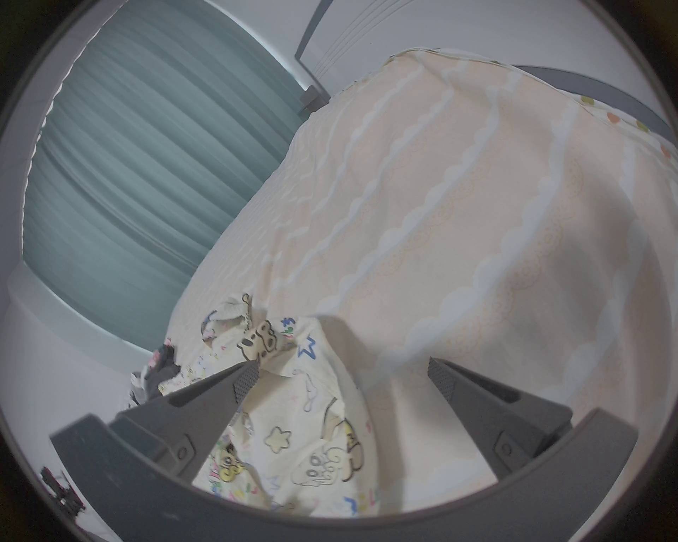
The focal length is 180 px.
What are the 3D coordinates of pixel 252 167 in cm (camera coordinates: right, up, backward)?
(-65.6, 79.0, -119.9)

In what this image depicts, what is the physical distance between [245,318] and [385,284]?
0.602ft

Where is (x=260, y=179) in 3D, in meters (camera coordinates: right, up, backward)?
(-0.611, 0.714, -1.276)

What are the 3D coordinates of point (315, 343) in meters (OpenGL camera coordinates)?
(-0.017, -0.054, -0.131)

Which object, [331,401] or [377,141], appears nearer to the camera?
[331,401]

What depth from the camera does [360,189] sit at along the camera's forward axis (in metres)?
0.209

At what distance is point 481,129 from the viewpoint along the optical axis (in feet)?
0.390

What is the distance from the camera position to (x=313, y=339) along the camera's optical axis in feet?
0.438

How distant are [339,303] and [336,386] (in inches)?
2.87

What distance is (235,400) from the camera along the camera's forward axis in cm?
6.5

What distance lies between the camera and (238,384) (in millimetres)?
70

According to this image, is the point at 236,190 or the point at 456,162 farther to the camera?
the point at 236,190

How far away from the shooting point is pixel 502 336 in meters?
0.071

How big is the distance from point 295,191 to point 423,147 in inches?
12.51

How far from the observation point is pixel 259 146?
1138 mm

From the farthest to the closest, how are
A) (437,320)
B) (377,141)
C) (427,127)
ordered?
(377,141), (427,127), (437,320)

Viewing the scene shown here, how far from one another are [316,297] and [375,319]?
0.247 feet

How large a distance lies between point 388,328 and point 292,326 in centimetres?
8.4

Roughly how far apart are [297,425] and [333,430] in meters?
0.034

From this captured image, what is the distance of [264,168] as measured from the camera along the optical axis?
1.241m

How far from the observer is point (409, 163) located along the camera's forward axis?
6.50 inches

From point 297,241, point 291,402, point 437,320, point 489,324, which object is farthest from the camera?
point 297,241

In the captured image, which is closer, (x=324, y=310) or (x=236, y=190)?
(x=324, y=310)
